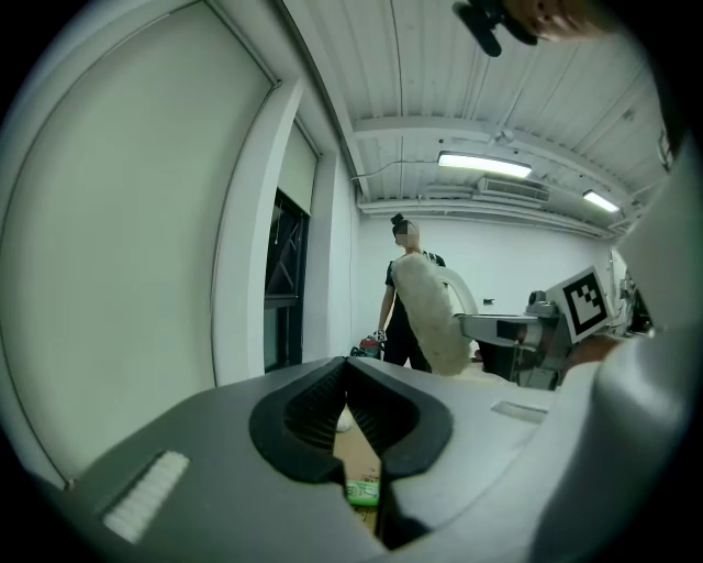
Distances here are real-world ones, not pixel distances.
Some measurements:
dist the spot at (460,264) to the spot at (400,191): 1.6 m.
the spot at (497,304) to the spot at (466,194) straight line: 1.9 m.
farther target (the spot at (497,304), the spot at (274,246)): The spot at (497,304).
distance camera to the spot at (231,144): 0.6 m.
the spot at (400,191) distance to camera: 2.6 m.
